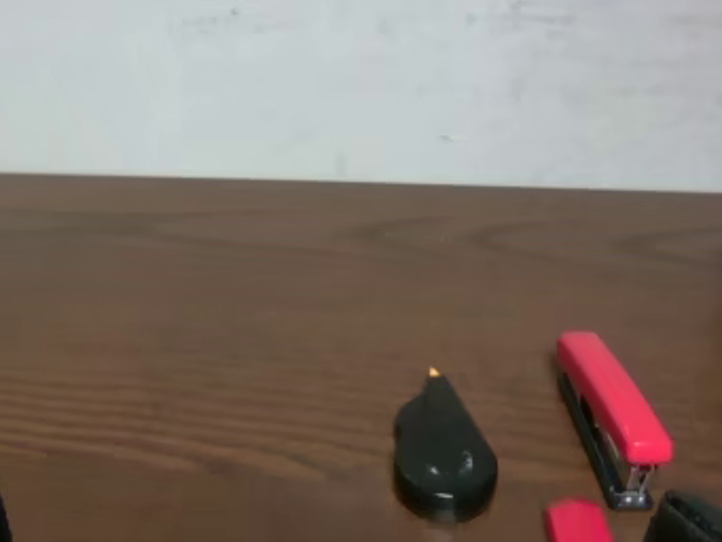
> I need to know if point <574, 214> is closer than 30 centimetres to the camera.
[A] No
[B] Yes
A
> Estimate the camera's range to point <490, 267>.
[A] 49.9 centimetres
[B] 32.7 centimetres
A
> Work out how far point <682, 96> is from point <490, 267>.
[A] 34.7 centimetres
[B] 23.8 centimetres
B
> Checking: how far is point <250, 265> from my camera right now?
[A] 19.6 centimetres
[B] 31.3 centimetres
[C] 79.6 centimetres
[D] 49.9 centimetres
D
> I want the one farther from the camera, point <240, 272> or point <682, 96>.
[A] point <240, 272>
[B] point <682, 96>
B
